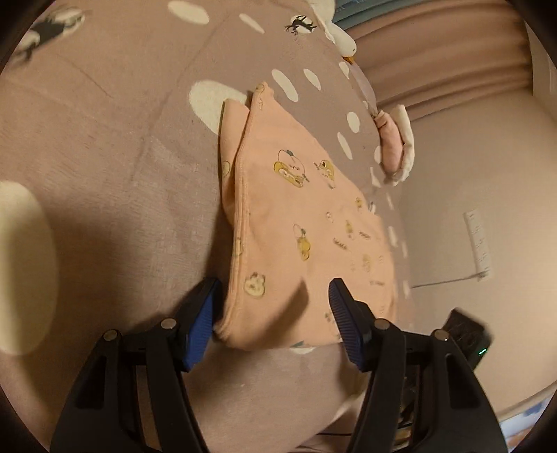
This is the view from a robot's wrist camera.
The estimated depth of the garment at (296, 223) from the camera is 6.3 inches.
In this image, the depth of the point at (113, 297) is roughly 2.7 inches.
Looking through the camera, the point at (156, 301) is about 3.3 inches away.
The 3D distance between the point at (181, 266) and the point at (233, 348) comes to 2.1 inches.
